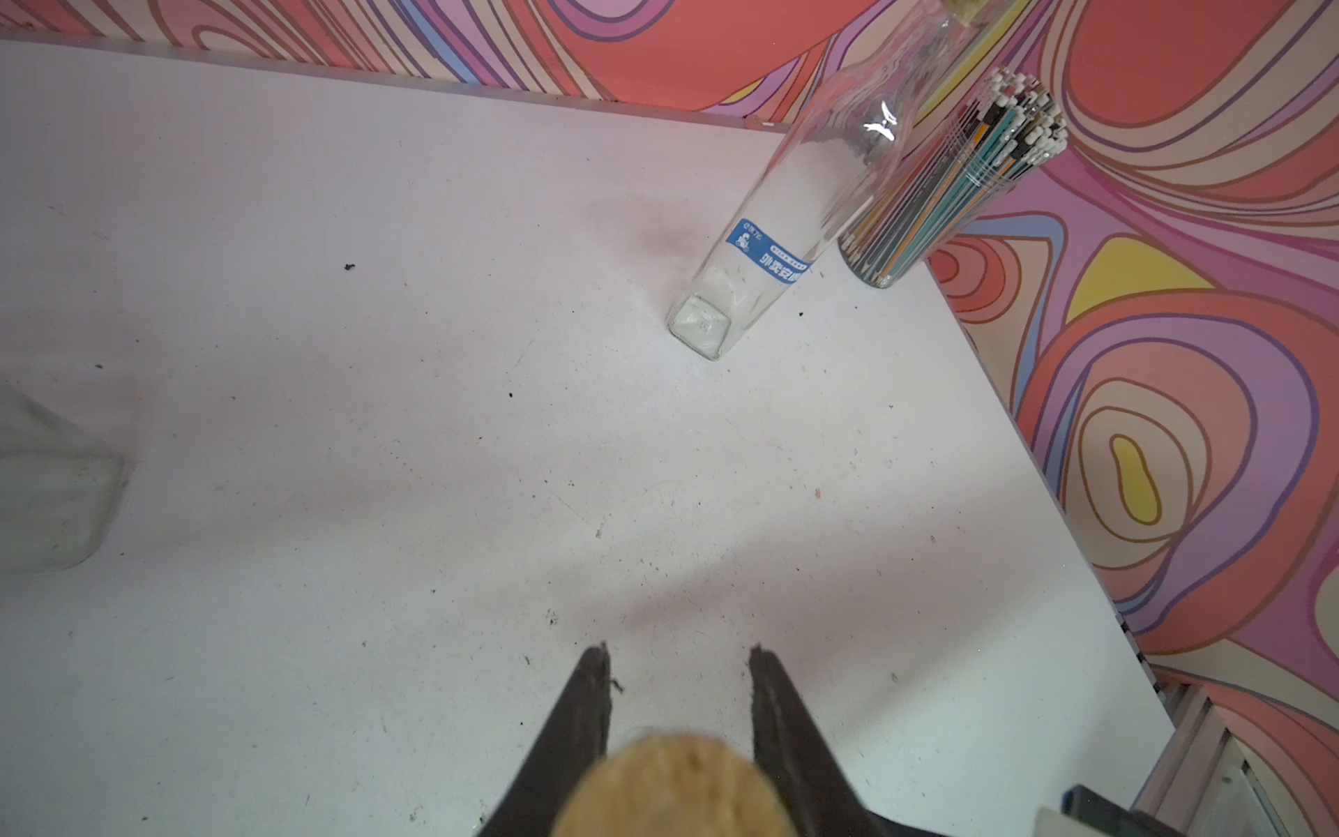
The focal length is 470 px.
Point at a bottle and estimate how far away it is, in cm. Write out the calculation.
Pixel: (834, 161)
Edges: (789, 131), (878, 192)
Size in the image = √((878 − 789)² + (192 − 131)²) = 108 px
Real size ≈ 5.7 cm
Depth = focal length × real size / size in the image = 470 × 5.7 / 108 = 24.8 cm
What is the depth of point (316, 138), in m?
0.320
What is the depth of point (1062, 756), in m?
0.386
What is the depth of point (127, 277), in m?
0.247
